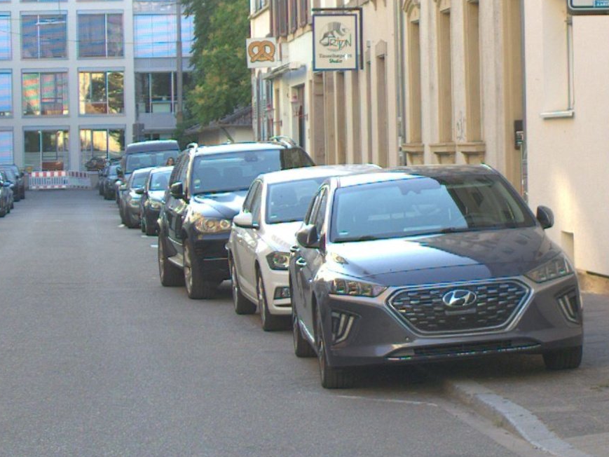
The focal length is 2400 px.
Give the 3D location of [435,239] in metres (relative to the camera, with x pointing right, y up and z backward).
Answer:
(0.89, -0.07, -16.39)

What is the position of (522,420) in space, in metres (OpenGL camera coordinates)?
(1.27, -1.12, -14.14)

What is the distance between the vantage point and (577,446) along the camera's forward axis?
43.1 ft

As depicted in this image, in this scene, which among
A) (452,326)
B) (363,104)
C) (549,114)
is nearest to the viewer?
(452,326)

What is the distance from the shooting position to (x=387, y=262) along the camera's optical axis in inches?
636

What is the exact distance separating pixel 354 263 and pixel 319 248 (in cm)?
245

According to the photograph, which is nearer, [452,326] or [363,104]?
[452,326]

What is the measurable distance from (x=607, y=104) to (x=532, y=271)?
831 centimetres

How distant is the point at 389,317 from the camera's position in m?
15.8

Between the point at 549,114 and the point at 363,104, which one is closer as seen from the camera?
the point at 549,114

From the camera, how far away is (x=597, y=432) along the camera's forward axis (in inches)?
532

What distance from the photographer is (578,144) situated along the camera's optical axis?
25.0 metres

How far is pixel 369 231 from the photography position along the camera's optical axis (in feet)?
55.4

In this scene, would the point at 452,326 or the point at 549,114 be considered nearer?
the point at 452,326

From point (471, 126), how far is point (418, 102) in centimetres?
372

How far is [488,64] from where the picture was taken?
31639mm

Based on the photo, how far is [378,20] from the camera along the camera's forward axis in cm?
4277

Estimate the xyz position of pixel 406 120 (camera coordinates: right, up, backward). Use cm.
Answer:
(167, 177, -3953)

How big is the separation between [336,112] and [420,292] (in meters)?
36.8

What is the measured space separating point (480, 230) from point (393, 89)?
25.5m

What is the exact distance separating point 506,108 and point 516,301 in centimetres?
1468

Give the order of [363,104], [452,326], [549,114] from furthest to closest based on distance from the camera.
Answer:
[363,104]
[549,114]
[452,326]

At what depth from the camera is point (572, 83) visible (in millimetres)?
25620
